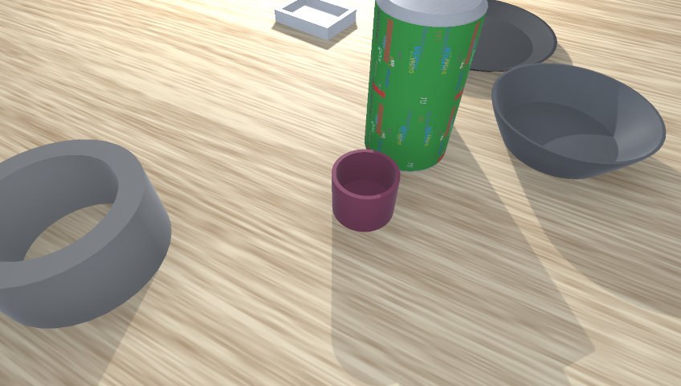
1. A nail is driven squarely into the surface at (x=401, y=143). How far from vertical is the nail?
90°
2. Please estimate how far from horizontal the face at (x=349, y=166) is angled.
90°
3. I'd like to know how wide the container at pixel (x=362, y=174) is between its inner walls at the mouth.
3.9 centimeters
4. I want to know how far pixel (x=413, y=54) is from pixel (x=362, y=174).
9.2 centimeters
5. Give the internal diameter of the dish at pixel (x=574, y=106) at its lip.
12.0 centimeters
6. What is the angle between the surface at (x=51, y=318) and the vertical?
0°
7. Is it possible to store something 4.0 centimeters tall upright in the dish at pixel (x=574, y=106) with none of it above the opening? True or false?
false
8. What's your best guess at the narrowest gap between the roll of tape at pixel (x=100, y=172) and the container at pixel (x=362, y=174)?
11.0 centimeters
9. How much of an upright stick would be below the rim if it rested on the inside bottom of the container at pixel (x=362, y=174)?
2.8 centimeters
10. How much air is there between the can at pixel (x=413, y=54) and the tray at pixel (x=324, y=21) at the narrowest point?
15.1 centimeters
